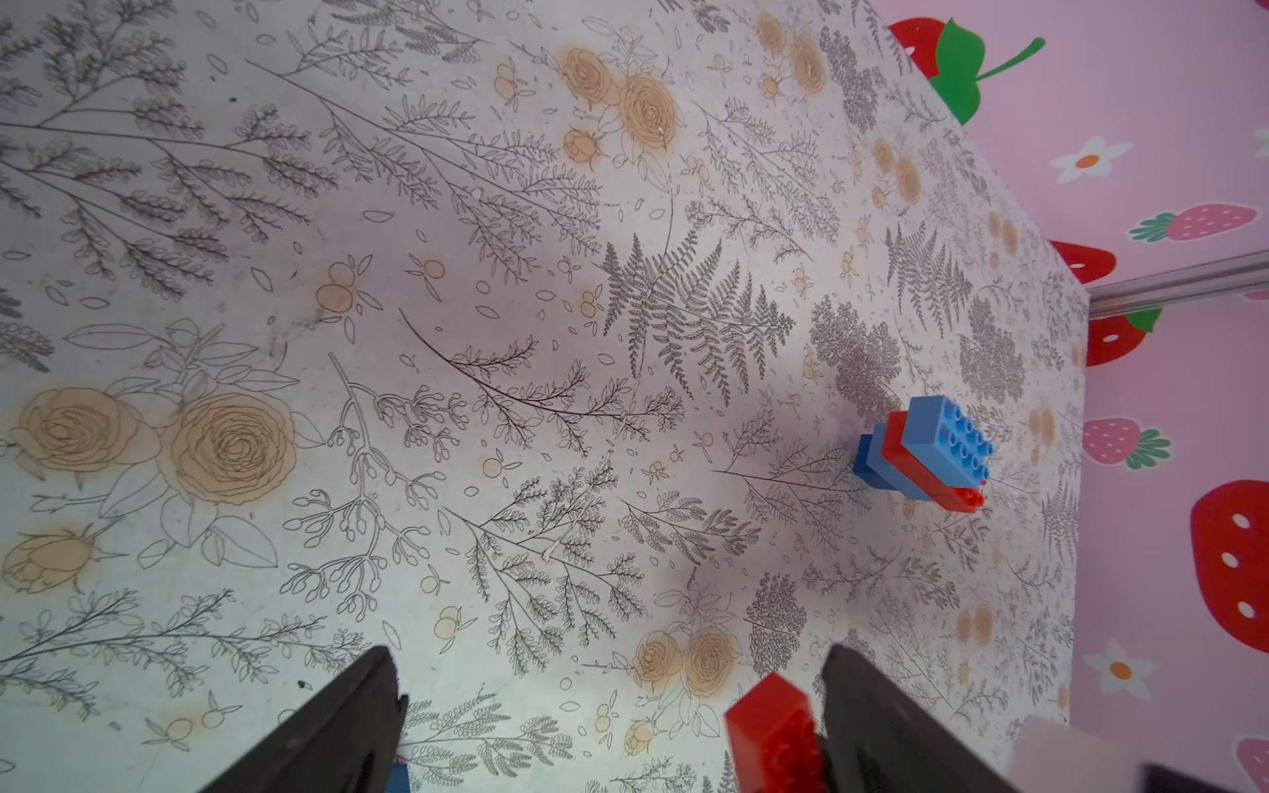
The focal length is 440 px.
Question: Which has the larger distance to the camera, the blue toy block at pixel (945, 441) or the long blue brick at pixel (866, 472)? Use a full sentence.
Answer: Between the blue toy block at pixel (945, 441) and the long blue brick at pixel (866, 472), the greater distance from the camera belongs to the long blue brick.

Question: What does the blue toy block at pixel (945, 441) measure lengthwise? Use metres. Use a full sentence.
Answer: In real life, the blue toy block at pixel (945, 441) is about 0.07 metres long.

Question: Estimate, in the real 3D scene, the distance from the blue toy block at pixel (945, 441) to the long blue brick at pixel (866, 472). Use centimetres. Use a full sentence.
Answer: The 3D distance between the blue toy block at pixel (945, 441) and the long blue brick at pixel (866, 472) comes to 8 centimetres.

